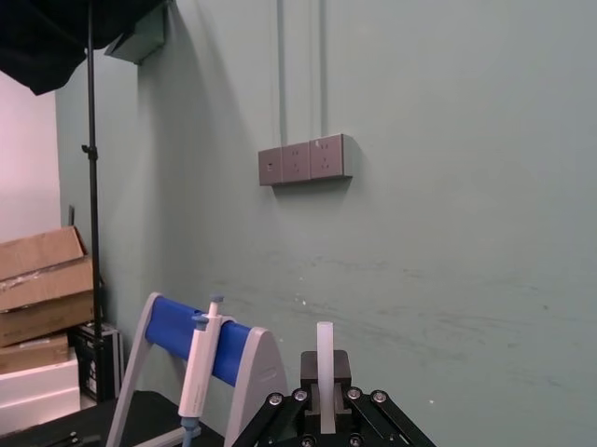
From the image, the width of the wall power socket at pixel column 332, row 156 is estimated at 0.085 m.
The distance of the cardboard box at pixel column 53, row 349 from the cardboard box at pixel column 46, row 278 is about 0.300 m.
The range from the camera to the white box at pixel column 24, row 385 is 1.426 m.
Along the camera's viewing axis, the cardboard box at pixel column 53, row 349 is 1.520 m out.
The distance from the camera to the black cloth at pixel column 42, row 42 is 1.004 m.
